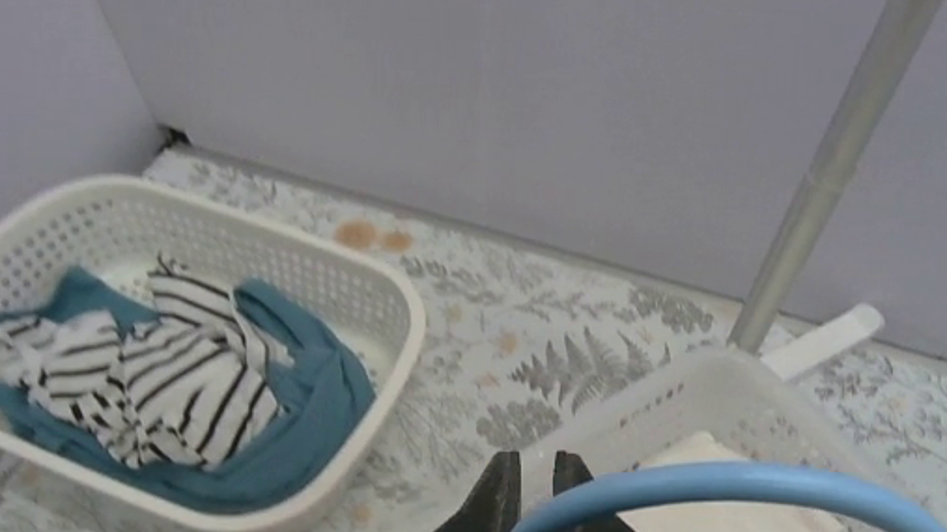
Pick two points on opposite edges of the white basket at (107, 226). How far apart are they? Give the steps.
Physical span: about 25.5 cm
Edges: (111, 512), (219, 206)
Apparent span = sqrt((219 - 111)^2 + (512 - 206)^2) = 324 px
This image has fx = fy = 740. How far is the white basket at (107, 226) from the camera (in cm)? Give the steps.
Distance = focal length * physical span / apparent span = 740 * 25.5 / 324 = 58.2 cm
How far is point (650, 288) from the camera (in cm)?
69.3
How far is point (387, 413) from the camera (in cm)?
49.8
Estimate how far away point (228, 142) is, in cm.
76.9
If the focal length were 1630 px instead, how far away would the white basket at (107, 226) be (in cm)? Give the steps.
Distance = focal length * physical span / apparent span = 1630 * 25.5 / 324 = 128.3 cm
